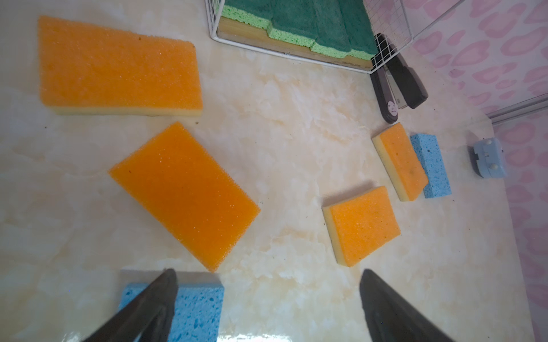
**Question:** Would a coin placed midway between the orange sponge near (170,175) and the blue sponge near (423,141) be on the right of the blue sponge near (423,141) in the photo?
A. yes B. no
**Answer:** B. no

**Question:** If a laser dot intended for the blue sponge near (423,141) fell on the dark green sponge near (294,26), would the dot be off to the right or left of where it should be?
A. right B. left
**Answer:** B. left

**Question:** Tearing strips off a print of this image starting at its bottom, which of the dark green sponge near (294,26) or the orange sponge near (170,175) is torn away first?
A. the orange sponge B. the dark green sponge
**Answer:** A. the orange sponge

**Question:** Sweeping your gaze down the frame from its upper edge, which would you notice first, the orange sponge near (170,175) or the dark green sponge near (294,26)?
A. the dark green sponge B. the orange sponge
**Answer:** A. the dark green sponge

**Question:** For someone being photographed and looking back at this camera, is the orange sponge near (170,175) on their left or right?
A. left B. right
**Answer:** B. right

